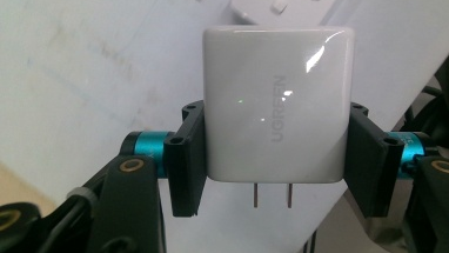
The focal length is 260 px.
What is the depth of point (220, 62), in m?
0.09
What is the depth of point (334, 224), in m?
0.92
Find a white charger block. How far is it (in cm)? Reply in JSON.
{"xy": [277, 71], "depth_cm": 8.4}
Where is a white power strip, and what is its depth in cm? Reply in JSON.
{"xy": [277, 0], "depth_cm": 24.8}
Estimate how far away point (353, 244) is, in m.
0.92
